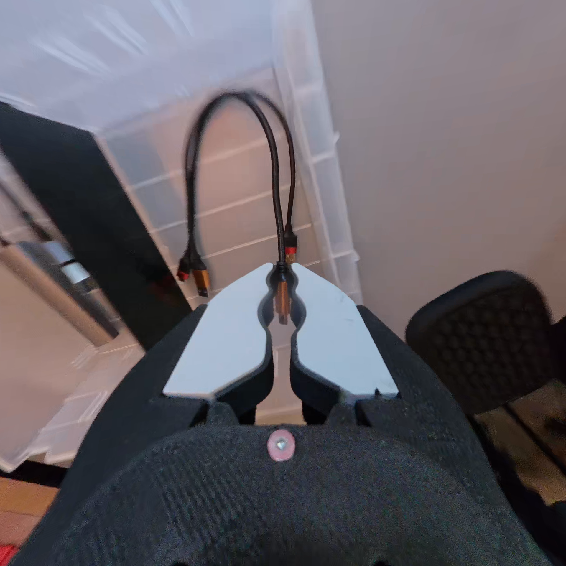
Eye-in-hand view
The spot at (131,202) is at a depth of 184 mm.
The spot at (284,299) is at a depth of 137 mm.
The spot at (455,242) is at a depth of 211 mm.
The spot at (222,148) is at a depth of 175 mm.
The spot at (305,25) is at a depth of 109 mm.
